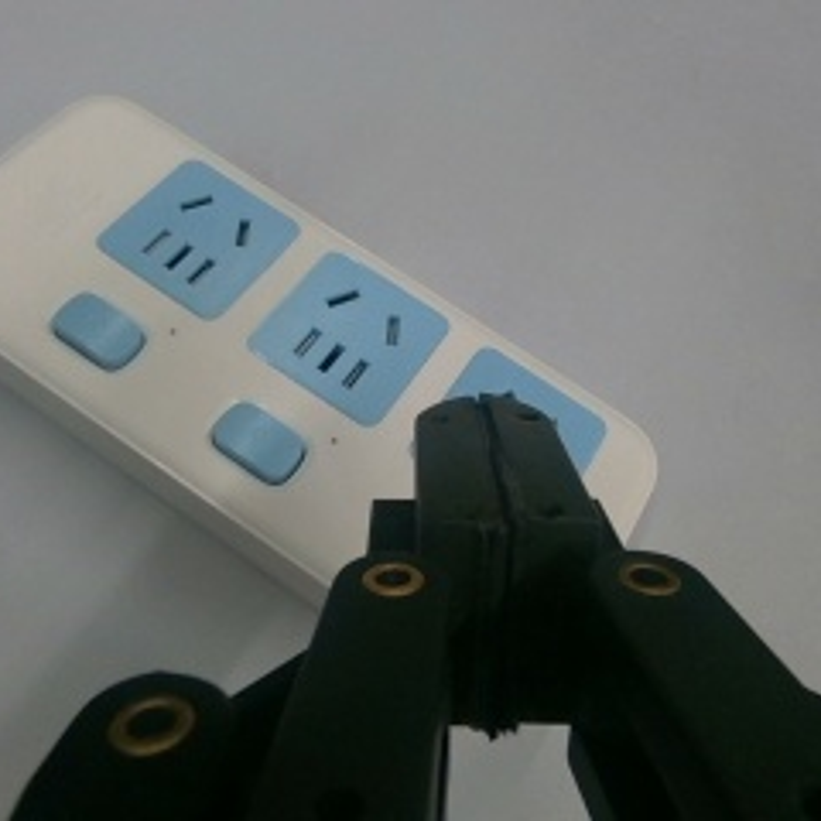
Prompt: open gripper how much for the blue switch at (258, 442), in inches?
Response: 0.5

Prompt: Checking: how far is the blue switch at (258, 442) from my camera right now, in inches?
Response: 6.0

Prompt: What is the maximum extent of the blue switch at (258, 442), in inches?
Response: 0.7

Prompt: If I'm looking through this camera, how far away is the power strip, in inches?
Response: 6.3

